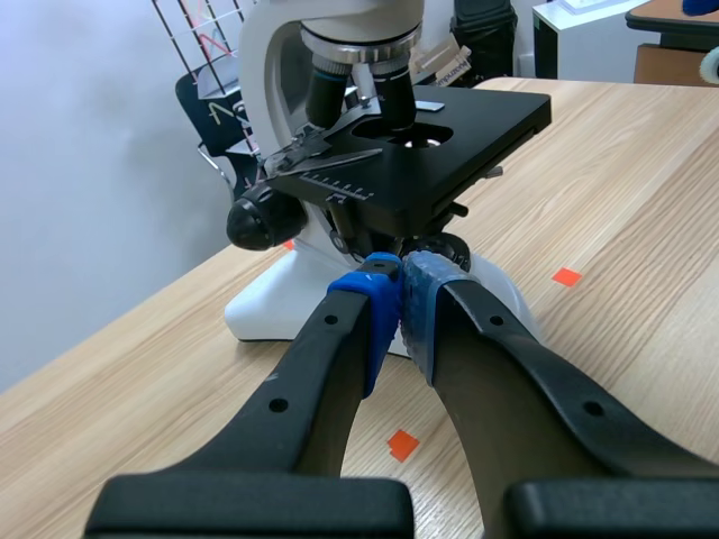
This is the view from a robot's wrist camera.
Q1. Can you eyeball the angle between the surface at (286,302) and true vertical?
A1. 61°

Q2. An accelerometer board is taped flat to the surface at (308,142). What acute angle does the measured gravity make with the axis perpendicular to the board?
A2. 7°

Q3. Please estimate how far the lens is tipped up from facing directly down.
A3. 52°

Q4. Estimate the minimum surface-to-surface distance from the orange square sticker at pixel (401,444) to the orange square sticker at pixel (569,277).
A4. 19.5 cm

